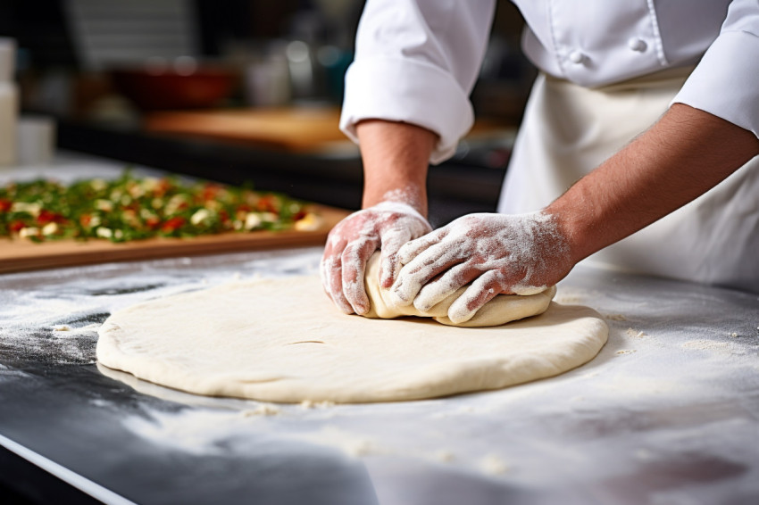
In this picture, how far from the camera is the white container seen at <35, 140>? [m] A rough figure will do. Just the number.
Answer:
2.3
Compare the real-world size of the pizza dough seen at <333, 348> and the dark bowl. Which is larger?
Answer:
pizza dough
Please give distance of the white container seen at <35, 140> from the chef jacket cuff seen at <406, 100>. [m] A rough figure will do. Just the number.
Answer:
1.1
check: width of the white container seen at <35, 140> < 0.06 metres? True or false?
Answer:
False.
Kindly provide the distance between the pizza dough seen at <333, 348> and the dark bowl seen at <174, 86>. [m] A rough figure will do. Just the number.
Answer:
1.9
